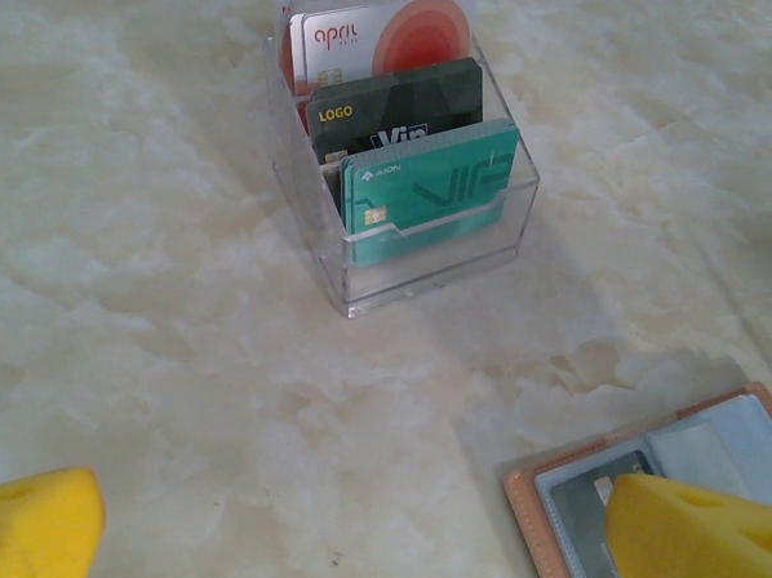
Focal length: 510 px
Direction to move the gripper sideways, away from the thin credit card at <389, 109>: left.
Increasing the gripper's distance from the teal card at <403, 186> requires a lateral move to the left.
